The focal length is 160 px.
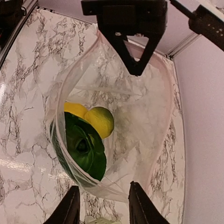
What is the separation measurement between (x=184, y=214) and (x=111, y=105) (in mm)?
522

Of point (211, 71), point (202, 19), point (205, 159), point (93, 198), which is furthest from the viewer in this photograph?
point (211, 71)

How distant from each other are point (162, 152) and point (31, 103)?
458 mm

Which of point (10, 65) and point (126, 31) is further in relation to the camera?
point (10, 65)

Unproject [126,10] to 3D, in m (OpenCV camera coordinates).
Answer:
(0.012, -0.074, 0.101)

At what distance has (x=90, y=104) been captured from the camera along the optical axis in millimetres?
476

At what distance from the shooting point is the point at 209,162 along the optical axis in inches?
20.05

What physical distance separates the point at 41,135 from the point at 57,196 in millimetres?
161

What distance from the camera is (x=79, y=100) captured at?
0.463 metres

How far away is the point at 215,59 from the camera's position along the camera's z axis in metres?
0.572

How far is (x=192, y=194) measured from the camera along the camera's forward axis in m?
0.524

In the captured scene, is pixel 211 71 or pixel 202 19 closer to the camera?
pixel 202 19

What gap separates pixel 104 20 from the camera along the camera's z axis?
0.372 feet

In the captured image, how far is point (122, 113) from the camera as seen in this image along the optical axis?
515mm

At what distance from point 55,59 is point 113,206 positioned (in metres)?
0.476

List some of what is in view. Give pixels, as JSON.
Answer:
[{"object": "green leafy vegetable", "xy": [84, 148]}]

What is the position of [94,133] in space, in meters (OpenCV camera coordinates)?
(-0.025, 0.030, 0.227)

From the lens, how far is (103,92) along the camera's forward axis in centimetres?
51.2
